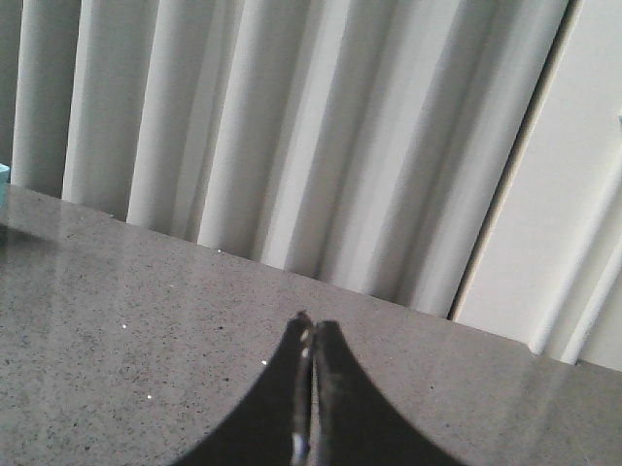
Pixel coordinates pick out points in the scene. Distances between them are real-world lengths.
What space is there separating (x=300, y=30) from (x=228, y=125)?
17.4 centimetres

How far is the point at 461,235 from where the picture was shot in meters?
0.702

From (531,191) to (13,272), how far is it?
665 millimetres

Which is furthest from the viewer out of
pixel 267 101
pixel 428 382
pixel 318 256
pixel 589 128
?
pixel 318 256

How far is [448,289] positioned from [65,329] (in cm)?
51.9

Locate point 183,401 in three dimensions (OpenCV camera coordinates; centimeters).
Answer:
(-11.9, 16.2, 43.2)

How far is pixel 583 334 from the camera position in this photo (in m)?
0.684

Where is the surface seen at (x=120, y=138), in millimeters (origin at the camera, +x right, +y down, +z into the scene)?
(-319, -138, 783)

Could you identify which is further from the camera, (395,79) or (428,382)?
(395,79)

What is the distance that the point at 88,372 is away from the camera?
0.436m

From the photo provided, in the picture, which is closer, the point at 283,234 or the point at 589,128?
the point at 589,128

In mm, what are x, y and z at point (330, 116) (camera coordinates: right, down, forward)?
(24, -156, 695)

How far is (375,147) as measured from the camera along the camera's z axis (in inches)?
27.96

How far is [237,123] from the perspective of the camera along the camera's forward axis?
2.369ft

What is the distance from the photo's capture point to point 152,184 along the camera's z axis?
774 mm

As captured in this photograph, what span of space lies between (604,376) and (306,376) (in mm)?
761

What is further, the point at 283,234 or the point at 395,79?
the point at 283,234

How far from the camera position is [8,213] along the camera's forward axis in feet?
2.286

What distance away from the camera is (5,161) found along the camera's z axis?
0.843 m

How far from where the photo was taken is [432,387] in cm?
55.3

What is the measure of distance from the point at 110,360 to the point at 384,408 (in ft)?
1.463

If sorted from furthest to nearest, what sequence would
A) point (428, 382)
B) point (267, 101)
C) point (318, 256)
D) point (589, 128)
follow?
1. point (318, 256)
2. point (267, 101)
3. point (589, 128)
4. point (428, 382)

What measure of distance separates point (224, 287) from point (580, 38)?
55.9 cm
